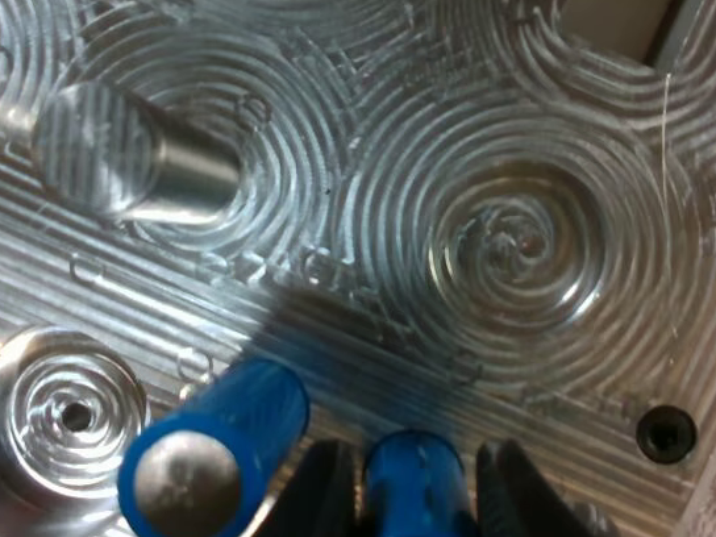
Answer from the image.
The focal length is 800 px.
Q1. Which one is deeper in the image, the short steel post seen at (140,161) or the point at (481,242)?
(1) the short steel post seen at (140,161)
(2) the point at (481,242)
A1. (2)

Q2. i need the depth for the bright blue cylinder seen at (421,495)
(1) 18 centimeters
(2) 31 centimeters
(3) 10 centimeters
A2. (3)

Q3. Which sits closer to the camera, the point at (561,177) or the point at (58,104), in this frame?
(1) the point at (58,104)
(2) the point at (561,177)
A3. (1)

Q4. The point at (157,212) nearer to the lens than the point at (91,469)?
(1) No
(2) Yes
A4. (2)

Q5. Where along the depth axis is the point at (13,262), counting from the camera?
(1) 15 centimeters
(2) 28 centimeters
A5. (1)

Q6. Between the point at (561,177) and the bright blue cylinder seen at (421,495), what's the distance?
(1) 10 centimeters
(2) 7 centimeters
A6. (2)

Q7. Distance of the point at (639,353) from the lens?
(1) 3 centimeters
(2) 14 centimeters
(3) 31 centimeters
(4) 7 centimeters
A7. (2)

